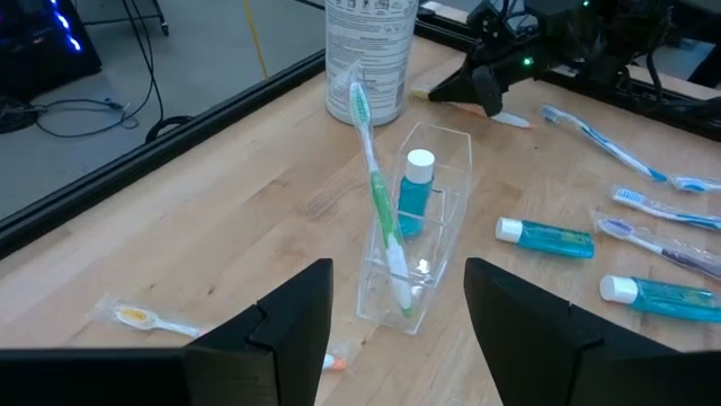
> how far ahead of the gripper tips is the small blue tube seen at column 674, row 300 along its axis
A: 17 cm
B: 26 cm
A
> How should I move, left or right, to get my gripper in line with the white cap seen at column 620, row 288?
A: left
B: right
B
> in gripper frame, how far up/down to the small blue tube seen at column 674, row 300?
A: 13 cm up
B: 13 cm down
B
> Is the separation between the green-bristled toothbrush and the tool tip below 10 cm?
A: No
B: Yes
A
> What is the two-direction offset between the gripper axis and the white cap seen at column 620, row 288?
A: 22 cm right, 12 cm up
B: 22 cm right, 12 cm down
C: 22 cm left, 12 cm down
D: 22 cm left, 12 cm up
B
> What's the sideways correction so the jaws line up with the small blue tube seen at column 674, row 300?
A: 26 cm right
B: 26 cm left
A
